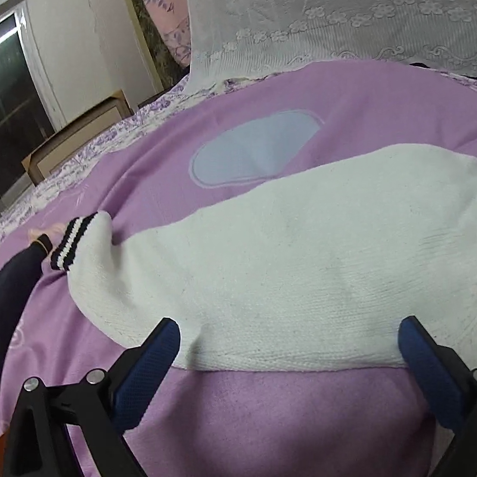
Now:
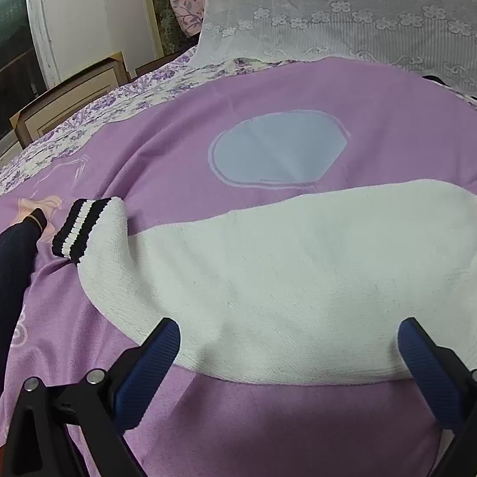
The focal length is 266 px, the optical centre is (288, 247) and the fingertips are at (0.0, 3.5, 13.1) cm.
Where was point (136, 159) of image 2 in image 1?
[125, 179]
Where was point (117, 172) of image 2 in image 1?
[108, 192]
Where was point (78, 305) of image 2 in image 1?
[66, 309]
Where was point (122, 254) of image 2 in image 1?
[101, 258]
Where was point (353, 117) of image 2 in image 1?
[329, 107]
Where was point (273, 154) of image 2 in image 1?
[247, 155]
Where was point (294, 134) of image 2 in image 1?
[270, 133]
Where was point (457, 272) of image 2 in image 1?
[441, 232]
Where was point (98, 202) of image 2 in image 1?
[87, 217]
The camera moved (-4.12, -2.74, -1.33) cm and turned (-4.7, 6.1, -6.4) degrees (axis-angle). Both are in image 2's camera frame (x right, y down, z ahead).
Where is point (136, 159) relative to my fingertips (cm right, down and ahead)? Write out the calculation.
Match in image 1: (125, 179)
Lens distortion: too large to triangulate
Depth ≈ 25.5 cm
Right of the camera ≈ -17.4 cm
Down from the camera ≈ -10.1 cm
Offset = (right, down, depth) - fingertips = (-17.4, -10.1, 25.5) - (0.0, 3.5, 13.1) = (-17.4, -13.6, 12.4) cm
Between the fingers? no
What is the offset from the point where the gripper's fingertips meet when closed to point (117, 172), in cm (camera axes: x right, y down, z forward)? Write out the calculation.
Match in image 1: (108, 192)
Lens distortion: too large to triangulate
Depth ≈ 25.0 cm
Right of the camera ≈ -19.7 cm
Down from the camera ≈ -8.7 cm
Offset = (right, down, depth) - fingertips = (-19.7, -8.7, 25.0) - (0.0, 3.5, 13.1) = (-19.7, -12.2, 11.9) cm
Between the fingers? no
